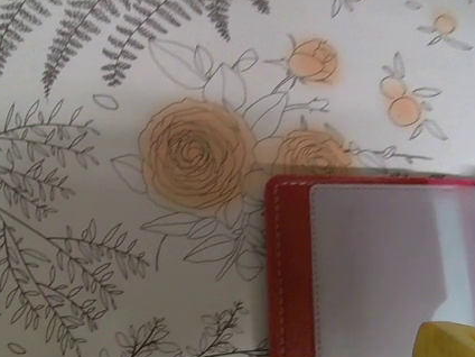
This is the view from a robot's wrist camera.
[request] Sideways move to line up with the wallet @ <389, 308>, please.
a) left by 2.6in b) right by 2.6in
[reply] b)
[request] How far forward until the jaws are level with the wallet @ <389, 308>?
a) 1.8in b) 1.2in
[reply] a)
